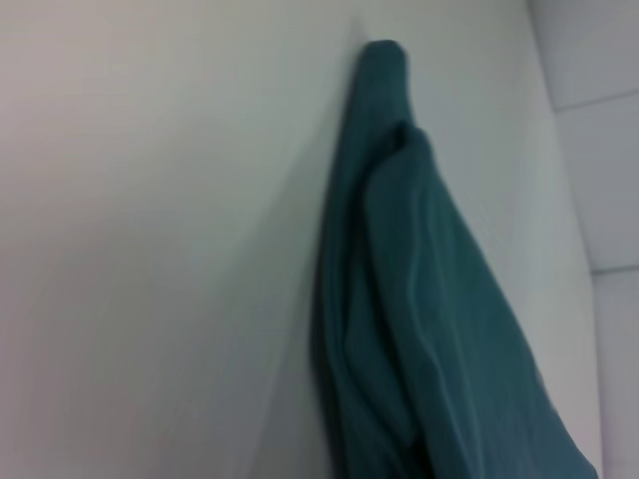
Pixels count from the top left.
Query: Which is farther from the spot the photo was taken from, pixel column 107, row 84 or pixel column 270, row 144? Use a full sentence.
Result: Of pixel column 107, row 84 and pixel column 270, row 144, the camera is farther from pixel column 270, row 144.
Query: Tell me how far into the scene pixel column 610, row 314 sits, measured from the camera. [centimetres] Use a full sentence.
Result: The camera sees pixel column 610, row 314 at a depth of 107 centimetres.
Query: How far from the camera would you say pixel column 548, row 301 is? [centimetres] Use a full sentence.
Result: From the lens, pixel column 548, row 301 is about 66 centimetres away.
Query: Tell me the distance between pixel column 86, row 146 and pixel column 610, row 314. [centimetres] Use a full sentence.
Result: A string stretched from pixel column 86, row 146 to pixel column 610, row 314 would measure 111 centimetres.
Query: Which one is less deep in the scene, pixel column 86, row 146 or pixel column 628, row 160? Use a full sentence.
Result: Of pixel column 86, row 146 and pixel column 628, row 160, the lower depth value goes to pixel column 86, row 146.
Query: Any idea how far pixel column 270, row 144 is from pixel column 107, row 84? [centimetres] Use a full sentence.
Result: The Euclidean distance from pixel column 270, row 144 to pixel column 107, row 84 measures 7 centimetres.
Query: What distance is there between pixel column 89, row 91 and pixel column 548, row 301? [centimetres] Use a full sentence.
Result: Taking depth into account, pixel column 89, row 91 and pixel column 548, row 301 are 61 centimetres apart.
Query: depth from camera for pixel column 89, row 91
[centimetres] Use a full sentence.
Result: Measured from the camera, pixel column 89, row 91 is 13 centimetres away.
